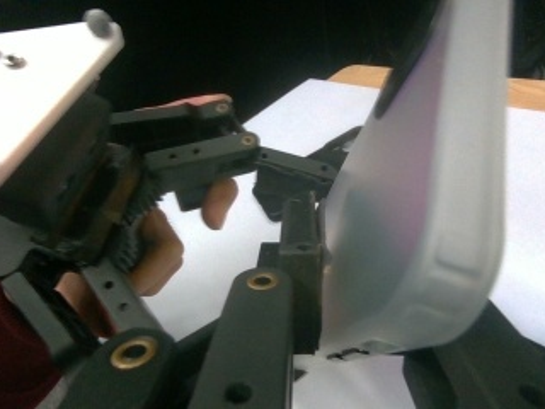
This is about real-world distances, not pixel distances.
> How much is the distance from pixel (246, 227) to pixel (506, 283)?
About 256 mm, straight-line.
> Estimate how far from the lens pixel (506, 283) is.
Close to 250 mm.
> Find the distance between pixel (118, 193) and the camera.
Close to 144 mm.
